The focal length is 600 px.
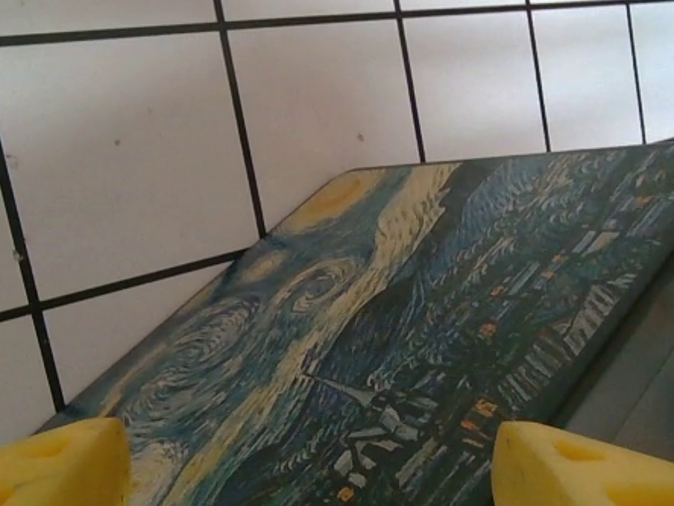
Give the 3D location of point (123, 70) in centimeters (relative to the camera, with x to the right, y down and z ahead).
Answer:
(-8.7, -7.4, 23.6)

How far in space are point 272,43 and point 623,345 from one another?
0.207m

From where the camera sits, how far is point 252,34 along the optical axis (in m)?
0.265

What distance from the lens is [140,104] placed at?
0.240m

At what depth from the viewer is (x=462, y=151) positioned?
0.335 metres

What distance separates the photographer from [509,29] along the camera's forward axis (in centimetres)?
35.2

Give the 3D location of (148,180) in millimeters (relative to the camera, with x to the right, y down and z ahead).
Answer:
(-78, -30, 243)

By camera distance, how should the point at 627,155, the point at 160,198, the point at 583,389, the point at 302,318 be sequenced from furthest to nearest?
1. the point at 160,198
2. the point at 302,318
3. the point at 627,155
4. the point at 583,389

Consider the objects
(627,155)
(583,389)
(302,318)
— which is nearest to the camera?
(583,389)

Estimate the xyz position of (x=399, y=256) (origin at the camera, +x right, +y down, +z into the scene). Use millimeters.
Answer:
(19, 1, 188)

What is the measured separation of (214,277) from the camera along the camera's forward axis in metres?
0.261

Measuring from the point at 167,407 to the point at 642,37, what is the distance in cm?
40.7

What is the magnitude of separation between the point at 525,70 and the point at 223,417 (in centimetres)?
28.7

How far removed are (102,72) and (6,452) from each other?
19.0cm

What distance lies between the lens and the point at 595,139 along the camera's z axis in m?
0.397

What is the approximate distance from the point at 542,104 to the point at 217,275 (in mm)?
231

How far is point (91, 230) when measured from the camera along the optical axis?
23.2 cm

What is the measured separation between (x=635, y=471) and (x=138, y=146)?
21.4 centimetres

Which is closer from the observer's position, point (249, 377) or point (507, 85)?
point (249, 377)

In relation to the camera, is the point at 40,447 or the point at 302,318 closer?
the point at 40,447

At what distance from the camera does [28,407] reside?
223mm

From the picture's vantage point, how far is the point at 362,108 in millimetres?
298

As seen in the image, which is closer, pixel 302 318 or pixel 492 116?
pixel 302 318
